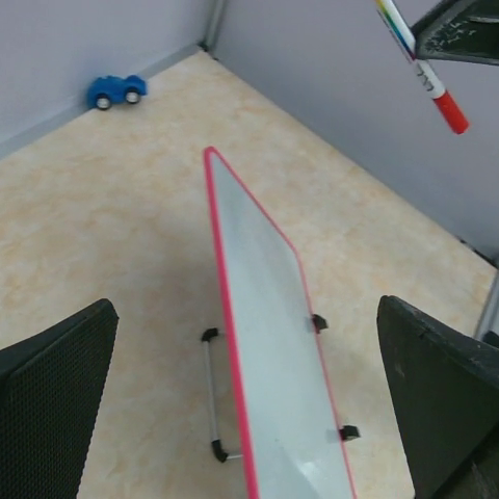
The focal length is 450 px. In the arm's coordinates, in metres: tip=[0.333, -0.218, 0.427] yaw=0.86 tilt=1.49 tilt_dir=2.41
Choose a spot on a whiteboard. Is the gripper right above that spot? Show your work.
Whiteboard: at (295, 463)
Going straight down, the gripper lands at: (150, 485)
Offset right in the image ≈ 0.104 m
Offset up in the image ≈ -0.001 m
Image right, in the arm's axes = (cos(yaw), sin(yaw)) = (cos(0.86), sin(0.86)) = (0.652, 0.758)
Image up, in the arm's axes = (-sin(yaw), cos(yaw)) = (-0.758, 0.652)
Move = offset right · image right + offset up · image up = 0.104 · (0.652, 0.758) + (-0.001) · (-0.758, 0.652) = (0.069, 0.078) m
Target = tip + move = (0.333, -0.218) + (0.069, 0.078) = (0.402, -0.140) m
Length of the move = √(0.069² + 0.078²) = 0.104 m
Lined up (within 0.02 m)? 0.104 ≥ 0.02, so no
